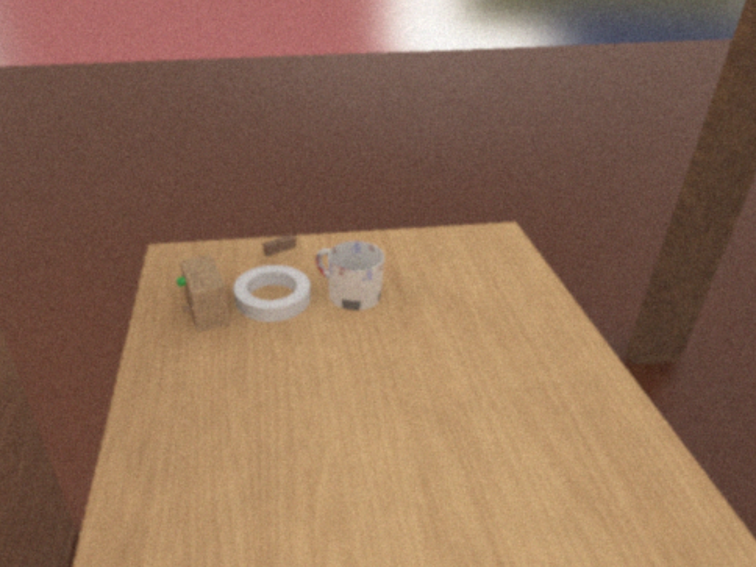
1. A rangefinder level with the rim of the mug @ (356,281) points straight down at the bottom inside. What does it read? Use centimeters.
6.5
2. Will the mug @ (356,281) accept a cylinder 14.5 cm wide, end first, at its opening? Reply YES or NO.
NO
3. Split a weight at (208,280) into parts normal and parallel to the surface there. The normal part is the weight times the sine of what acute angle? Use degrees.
90
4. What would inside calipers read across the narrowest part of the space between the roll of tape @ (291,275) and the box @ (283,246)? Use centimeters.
6.5
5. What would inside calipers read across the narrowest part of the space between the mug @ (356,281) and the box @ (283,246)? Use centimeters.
10.6
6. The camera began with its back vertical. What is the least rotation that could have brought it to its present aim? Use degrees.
34
